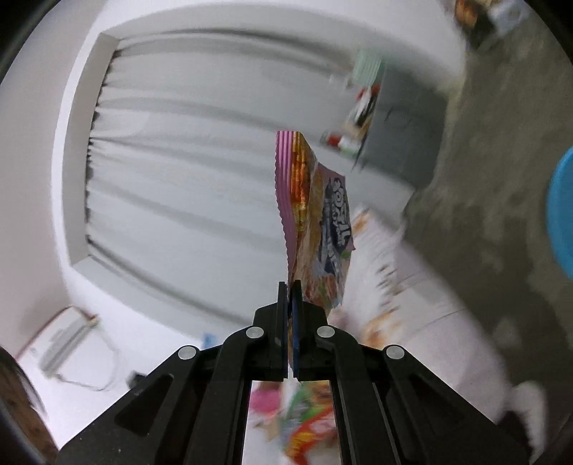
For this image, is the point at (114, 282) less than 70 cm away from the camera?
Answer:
no
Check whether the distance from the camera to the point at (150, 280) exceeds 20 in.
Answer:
yes
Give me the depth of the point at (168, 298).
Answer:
142.8 cm
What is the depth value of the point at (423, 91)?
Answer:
79.7 cm
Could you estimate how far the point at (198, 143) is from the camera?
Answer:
110.3 cm
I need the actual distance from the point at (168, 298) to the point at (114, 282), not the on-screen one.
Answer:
56.7 cm
